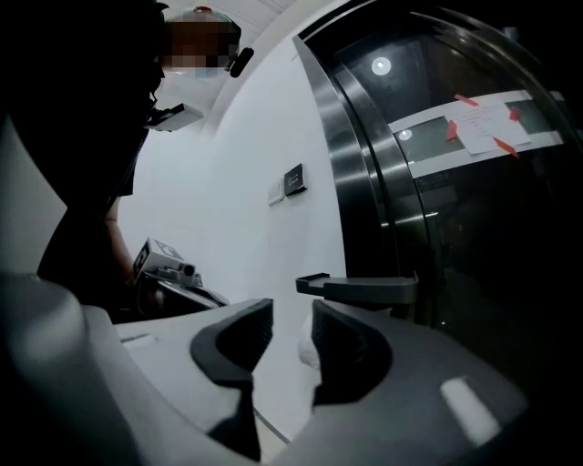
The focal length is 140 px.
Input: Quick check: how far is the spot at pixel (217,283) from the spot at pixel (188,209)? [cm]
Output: Approximately 138.6 centimeters
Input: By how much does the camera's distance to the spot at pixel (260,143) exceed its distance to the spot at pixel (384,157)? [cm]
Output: Approximately 27.5 centimeters
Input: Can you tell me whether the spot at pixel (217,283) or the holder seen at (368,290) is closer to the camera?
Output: The holder seen at (368,290)
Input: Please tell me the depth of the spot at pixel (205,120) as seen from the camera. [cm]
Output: Approximately 231.9 centimeters
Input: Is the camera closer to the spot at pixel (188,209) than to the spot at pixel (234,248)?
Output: Nope
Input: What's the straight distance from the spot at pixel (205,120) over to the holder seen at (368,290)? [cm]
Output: Approximately 401.5 centimeters
